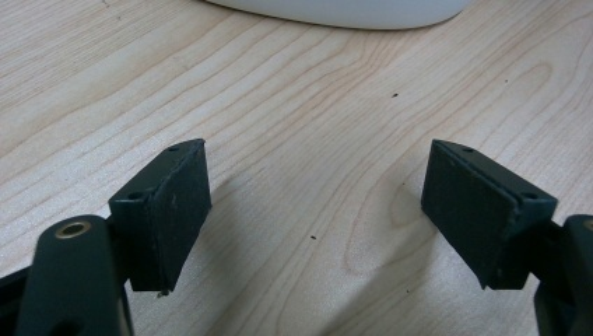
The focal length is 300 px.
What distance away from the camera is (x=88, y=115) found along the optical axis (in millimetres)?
120

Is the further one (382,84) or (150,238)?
(382,84)

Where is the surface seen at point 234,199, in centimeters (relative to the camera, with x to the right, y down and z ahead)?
(-2.2, 1.1, 10.7)

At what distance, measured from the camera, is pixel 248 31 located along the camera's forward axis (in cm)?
14.1

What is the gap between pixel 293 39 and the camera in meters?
0.139

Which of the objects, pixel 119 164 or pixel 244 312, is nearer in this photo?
pixel 244 312

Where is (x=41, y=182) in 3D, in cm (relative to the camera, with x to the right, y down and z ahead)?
(-9.2, 0.5, 10.8)

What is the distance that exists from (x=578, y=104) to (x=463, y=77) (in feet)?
0.154

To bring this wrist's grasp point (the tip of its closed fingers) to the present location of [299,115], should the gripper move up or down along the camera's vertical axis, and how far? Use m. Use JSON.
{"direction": "up", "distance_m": 0.023}

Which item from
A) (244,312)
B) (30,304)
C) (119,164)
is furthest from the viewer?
(119,164)

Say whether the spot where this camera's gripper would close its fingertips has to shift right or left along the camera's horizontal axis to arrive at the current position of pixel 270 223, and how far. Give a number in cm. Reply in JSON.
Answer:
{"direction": "left", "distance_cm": 1.9}

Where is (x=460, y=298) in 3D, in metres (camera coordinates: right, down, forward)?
(0.051, 0.040, 0.093)

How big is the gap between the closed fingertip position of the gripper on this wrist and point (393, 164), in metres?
0.027

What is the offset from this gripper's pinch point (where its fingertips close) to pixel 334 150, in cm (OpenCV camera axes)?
(0.5, -0.9, 0.4)

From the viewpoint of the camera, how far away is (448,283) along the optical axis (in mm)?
95

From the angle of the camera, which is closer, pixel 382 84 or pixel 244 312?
pixel 244 312

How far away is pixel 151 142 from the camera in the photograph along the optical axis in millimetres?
116

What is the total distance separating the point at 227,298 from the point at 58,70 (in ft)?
0.398

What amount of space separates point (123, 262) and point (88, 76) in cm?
10.2

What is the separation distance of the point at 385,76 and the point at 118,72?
11.5 centimetres

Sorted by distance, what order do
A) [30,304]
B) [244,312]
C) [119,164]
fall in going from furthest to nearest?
[119,164], [244,312], [30,304]

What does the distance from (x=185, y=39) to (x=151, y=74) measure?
2.3 cm

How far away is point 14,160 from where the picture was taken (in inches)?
4.39

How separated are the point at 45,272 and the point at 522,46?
0.614 feet

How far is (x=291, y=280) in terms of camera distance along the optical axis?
9.5 cm

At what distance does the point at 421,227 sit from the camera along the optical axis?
0.103 metres

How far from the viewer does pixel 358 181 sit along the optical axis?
110mm
